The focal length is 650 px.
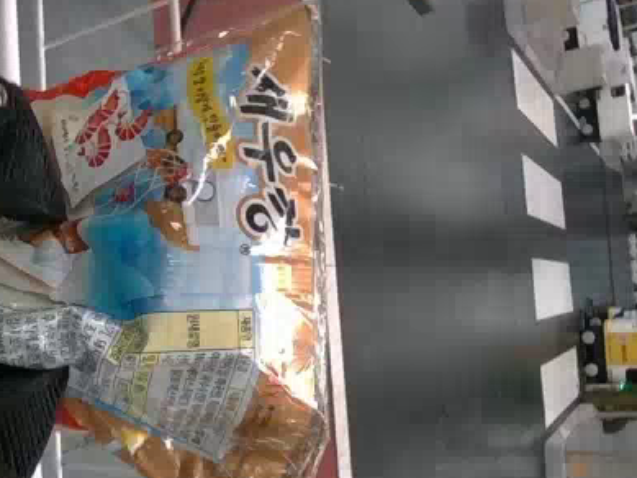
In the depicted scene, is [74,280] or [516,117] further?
[516,117]

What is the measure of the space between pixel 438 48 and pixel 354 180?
1524 millimetres

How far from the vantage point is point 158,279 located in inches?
6.89

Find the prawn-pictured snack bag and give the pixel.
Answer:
(179, 269)

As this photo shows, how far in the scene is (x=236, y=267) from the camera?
16.7cm

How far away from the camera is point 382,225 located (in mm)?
3172

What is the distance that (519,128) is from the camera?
18.261ft

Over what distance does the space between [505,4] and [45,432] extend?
232.79 inches

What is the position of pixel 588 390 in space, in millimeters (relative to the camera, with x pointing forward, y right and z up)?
(7202, 2998, -1695)

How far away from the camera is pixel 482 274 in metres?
4.378

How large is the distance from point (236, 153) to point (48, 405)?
0.079 m

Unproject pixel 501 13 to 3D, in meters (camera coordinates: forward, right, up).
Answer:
(5.420, 1.470, 1.813)

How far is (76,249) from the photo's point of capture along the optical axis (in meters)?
0.175

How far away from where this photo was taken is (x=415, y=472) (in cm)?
326.3

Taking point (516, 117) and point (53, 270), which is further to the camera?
point (516, 117)

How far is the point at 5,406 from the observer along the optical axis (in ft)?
0.438

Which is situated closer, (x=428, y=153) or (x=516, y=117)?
(x=428, y=153)

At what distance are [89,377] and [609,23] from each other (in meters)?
7.939
